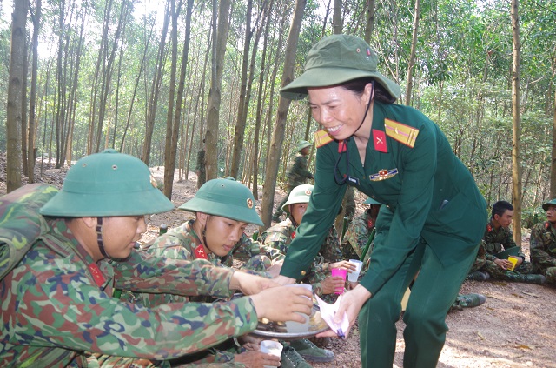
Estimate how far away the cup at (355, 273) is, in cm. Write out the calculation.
Opposite edges: (356, 259), (353, 282)
Actual size ≈ 11.3 cm
Size in the image = √((356 - 353)² + (282 - 259)²) = 23 px
Focal length ≈ 420 px
Distance = focal length · actual size / size in the image = 420 · 11.3 / 23 = 206.3 cm
